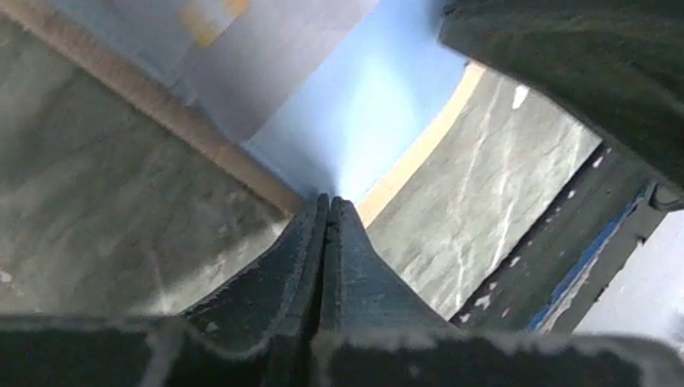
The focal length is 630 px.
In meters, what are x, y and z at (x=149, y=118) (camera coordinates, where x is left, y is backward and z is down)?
(0.036, -0.117, -0.014)

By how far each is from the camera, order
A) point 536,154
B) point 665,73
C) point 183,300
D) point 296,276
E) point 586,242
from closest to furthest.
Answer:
point 296,276 → point 665,73 → point 183,300 → point 536,154 → point 586,242

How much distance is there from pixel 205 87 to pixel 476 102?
0.100 m

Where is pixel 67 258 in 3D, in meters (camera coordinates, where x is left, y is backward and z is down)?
(0.051, -0.119, 0.012)

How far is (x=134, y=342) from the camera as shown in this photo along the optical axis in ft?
0.113

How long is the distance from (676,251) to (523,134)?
30.3 centimetres

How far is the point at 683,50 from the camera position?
110 mm

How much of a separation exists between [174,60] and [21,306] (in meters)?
0.055

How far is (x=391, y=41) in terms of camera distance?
137 mm

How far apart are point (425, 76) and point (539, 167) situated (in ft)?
0.334

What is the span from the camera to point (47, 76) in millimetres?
100

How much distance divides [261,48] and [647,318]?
466 mm

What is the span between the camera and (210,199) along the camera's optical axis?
0.135m

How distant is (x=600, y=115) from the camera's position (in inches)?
5.45

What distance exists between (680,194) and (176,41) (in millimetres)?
112

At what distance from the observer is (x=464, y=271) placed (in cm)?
23.5

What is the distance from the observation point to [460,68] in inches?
6.51

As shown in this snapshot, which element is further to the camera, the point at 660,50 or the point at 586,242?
the point at 586,242

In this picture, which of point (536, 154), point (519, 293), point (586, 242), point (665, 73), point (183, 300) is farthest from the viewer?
point (586, 242)

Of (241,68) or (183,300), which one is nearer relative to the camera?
(241,68)

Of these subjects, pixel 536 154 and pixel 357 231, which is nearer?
pixel 357 231

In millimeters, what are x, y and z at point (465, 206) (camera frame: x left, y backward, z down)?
(-42, -213, 4)

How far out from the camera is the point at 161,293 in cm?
13.9
